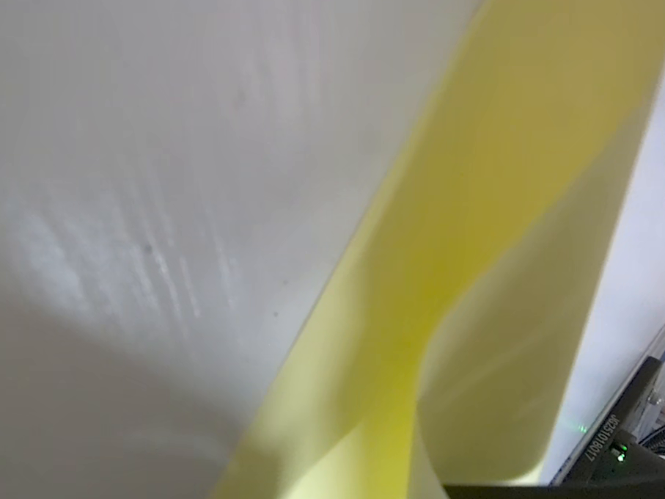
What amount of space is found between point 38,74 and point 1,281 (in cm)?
2.0

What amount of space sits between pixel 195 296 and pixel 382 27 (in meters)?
0.04

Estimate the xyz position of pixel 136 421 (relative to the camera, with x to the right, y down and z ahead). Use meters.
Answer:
(-0.028, 0.023, 0.067)

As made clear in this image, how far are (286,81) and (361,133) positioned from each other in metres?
0.02

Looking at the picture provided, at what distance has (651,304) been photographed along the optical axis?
33.2 cm

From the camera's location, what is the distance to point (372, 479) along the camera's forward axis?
0.12 meters

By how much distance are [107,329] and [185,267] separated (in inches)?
0.47

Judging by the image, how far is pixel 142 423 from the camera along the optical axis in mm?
68

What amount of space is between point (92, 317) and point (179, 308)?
0.039 feet

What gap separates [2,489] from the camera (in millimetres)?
56

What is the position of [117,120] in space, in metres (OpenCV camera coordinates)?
(-0.022, -0.012, 0.048)

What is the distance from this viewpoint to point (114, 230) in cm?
5.3

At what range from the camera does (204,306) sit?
6.8 cm

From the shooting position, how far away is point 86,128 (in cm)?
4.7

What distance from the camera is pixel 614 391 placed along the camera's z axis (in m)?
0.35

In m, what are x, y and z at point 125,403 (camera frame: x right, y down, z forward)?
(-0.029, 0.020, 0.064)

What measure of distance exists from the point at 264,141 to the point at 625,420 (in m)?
0.39

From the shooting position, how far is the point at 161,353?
0.07 m
